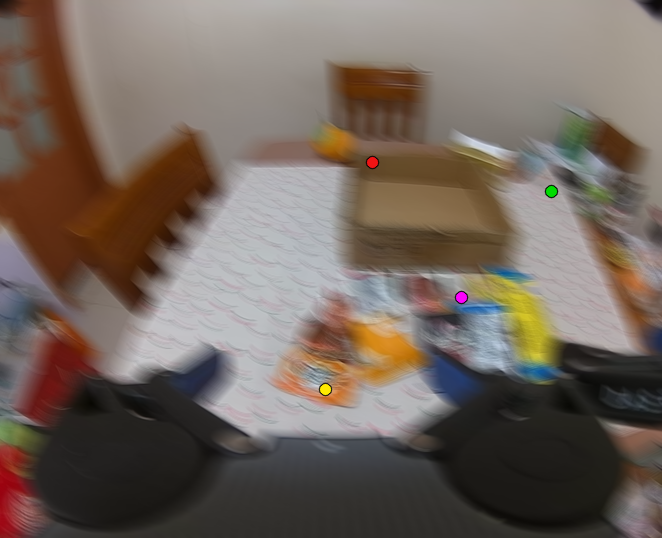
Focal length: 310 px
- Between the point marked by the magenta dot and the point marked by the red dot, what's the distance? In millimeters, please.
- 323 millimeters
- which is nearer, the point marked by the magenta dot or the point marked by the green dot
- the point marked by the magenta dot
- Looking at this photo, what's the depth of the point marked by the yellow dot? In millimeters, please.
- 316 millimeters
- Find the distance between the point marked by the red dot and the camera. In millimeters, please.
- 567 millimeters
